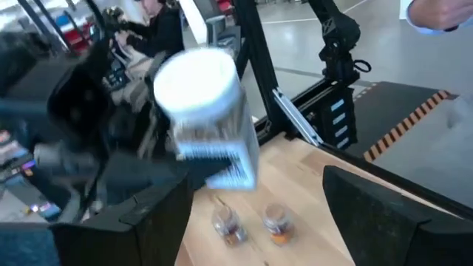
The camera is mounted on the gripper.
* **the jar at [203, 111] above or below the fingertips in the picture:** Above
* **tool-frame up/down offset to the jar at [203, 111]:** Up by 2.1 cm
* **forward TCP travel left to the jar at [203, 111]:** 3.8 cm
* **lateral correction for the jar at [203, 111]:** Left by 3.0 cm
